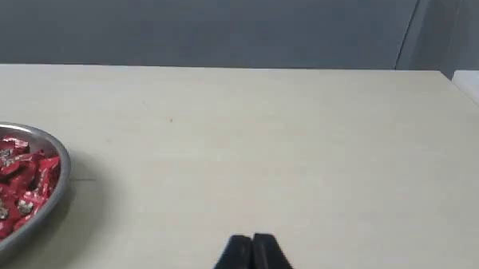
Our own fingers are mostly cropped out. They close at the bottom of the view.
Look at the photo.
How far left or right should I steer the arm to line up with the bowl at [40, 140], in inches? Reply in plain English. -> Seen from the wrist camera, the bowl at [40, 140] is offset from the fingertips by 8.6 inches left.
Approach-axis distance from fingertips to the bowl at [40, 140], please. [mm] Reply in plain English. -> Looking down the gripper's axis, the fingertips are behind the bowl at [40, 140] by 293 millimetres.
